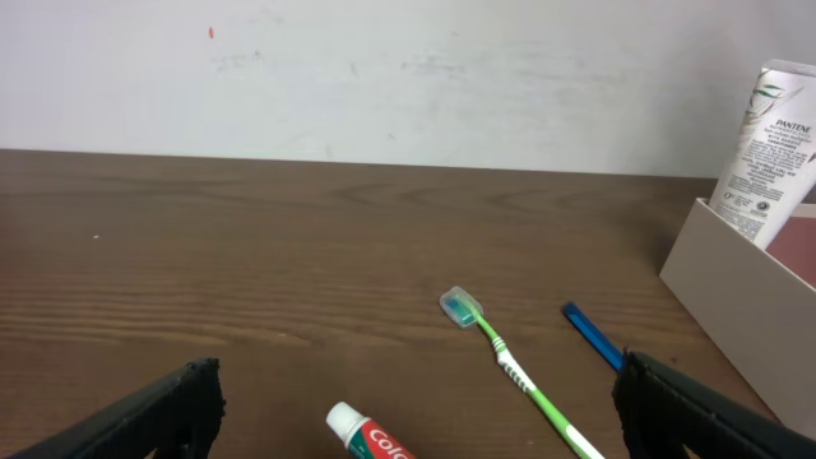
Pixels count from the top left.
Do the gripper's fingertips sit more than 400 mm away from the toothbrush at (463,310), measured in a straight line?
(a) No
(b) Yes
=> a
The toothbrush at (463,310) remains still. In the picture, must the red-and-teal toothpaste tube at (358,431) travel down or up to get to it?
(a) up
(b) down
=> a
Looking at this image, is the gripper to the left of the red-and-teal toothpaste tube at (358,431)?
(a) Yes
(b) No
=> b
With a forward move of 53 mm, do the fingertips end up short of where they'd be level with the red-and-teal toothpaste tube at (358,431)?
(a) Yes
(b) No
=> a
